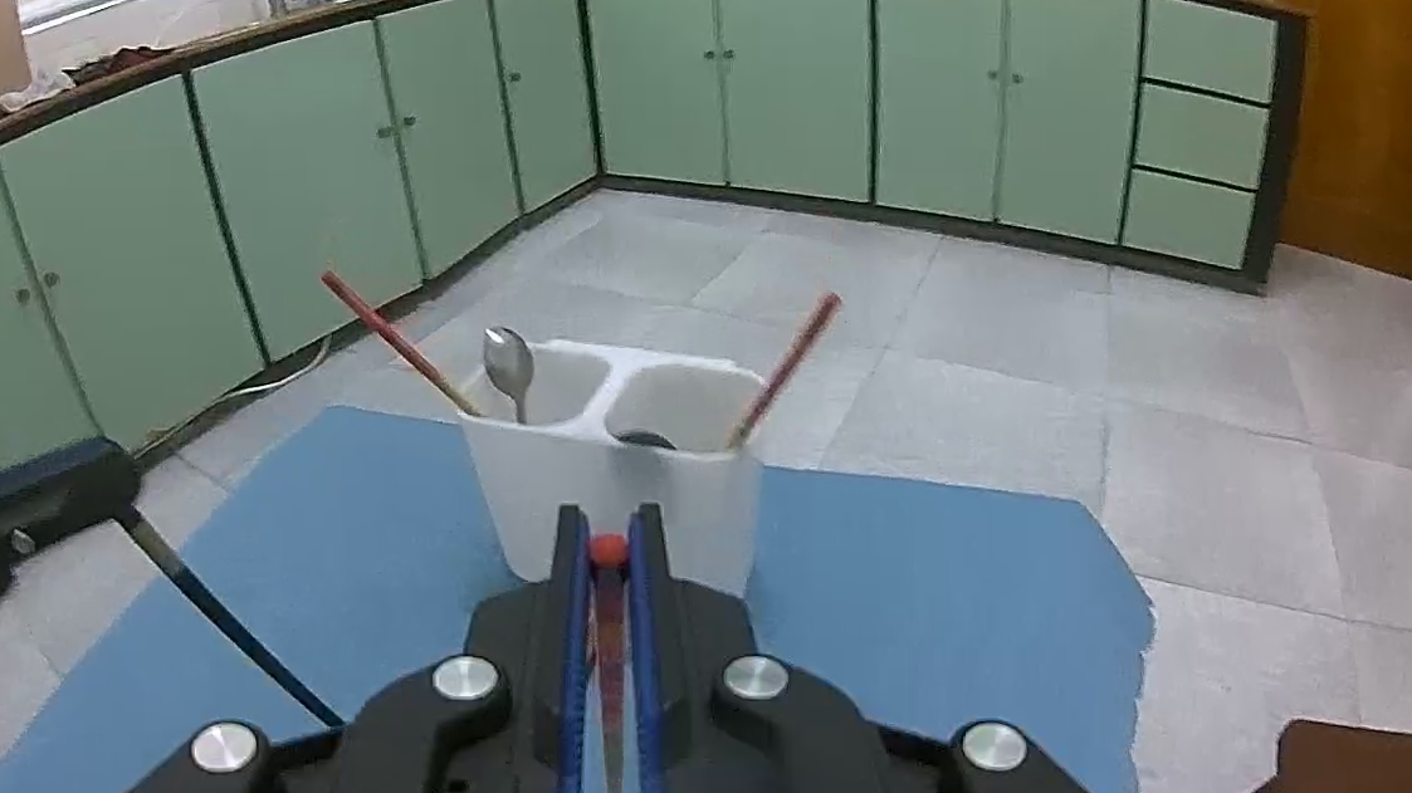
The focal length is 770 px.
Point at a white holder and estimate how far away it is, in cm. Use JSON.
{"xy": [683, 481], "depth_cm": 33.7}
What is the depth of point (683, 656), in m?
0.086
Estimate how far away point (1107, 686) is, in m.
0.307
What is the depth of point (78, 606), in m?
1.074
